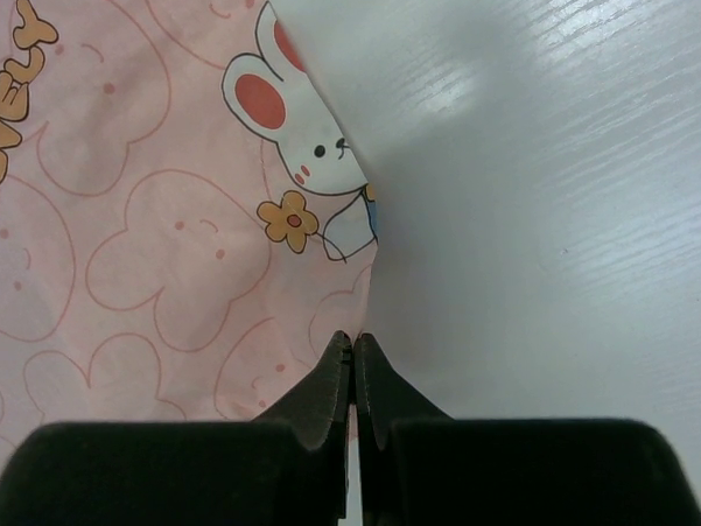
Question: What distance separates point (x=48, y=56) from the camera? Use cm. A rough figure will do. Format: JSON
Answer: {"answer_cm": 17}

Question: What distance separates the pink fabric near (x=131, y=221) from the camera? Use cm. A rough figure will do. Format: JSON
Answer: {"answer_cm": 19}

Question: What distance separates point (x=358, y=133) from the camera? Use cm. A rough figure will do. Format: JSON
Answer: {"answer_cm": 17}

Question: What distance separates point (x=549, y=186) from the camera? Use cm. A rough figure will do. Format: JSON
Answer: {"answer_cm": 16}

Question: What distance separates point (x=113, y=138) from the camera? Use cm. A rough figure will do. Format: JSON
Answer: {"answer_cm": 18}

